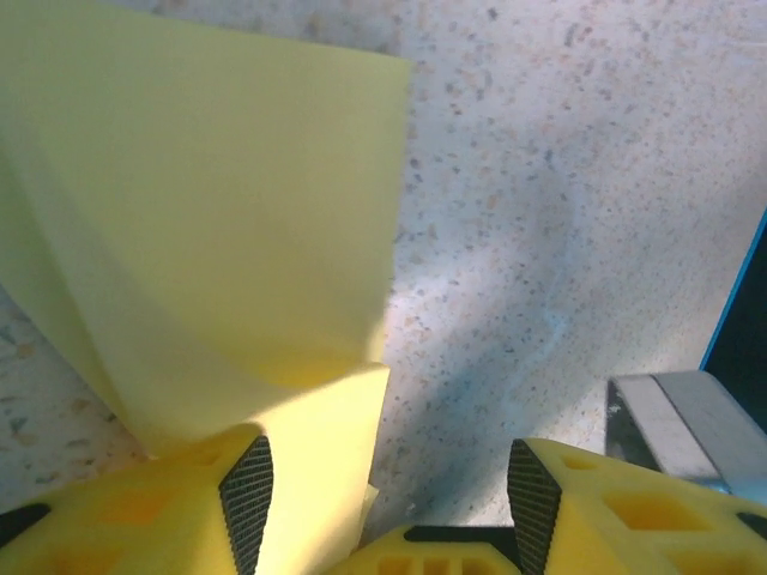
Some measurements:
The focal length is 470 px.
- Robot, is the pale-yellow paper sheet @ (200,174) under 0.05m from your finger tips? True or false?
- false
